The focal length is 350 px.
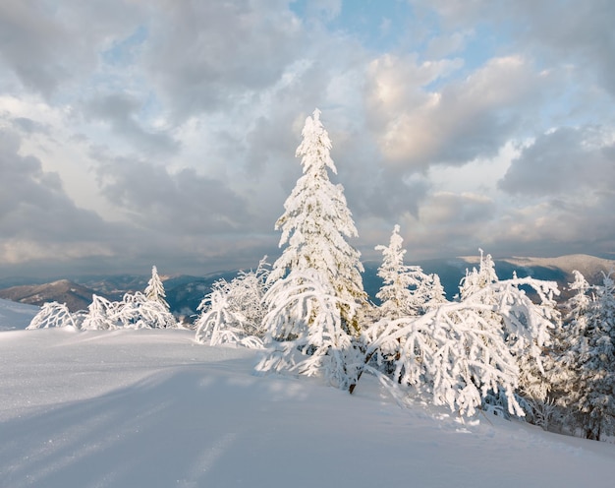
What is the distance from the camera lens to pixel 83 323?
14227 millimetres

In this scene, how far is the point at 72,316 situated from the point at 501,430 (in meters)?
16.9

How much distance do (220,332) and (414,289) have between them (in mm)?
19607

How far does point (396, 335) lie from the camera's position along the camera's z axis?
7277 mm

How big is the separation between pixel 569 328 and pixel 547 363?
3.36 meters

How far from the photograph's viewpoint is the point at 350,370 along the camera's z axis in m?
7.79

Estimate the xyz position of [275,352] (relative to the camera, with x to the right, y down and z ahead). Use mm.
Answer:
(-765, 2602, 8297)

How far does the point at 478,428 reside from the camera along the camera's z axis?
6.06 meters

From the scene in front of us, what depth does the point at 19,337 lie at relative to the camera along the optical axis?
972cm

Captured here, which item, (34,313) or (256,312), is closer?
(34,313)

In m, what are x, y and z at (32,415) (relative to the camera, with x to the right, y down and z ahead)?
(-3.08, 1.93, 3.89)

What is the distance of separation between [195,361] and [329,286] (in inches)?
160

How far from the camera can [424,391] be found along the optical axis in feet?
28.3

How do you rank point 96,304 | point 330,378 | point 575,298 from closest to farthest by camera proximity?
1. point 330,378
2. point 96,304
3. point 575,298

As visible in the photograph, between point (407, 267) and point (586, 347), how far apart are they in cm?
1382

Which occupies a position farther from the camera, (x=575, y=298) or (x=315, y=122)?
(x=575, y=298)

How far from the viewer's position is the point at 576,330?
25422mm

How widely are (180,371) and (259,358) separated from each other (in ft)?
11.0

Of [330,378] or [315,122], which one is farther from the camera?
[315,122]

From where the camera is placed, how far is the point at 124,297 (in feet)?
61.0

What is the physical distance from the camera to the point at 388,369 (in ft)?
68.1

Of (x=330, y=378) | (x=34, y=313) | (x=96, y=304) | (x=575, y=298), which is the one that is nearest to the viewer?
(x=330, y=378)

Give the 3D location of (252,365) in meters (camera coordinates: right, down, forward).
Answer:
(-1.42, 3.16, 9.01)
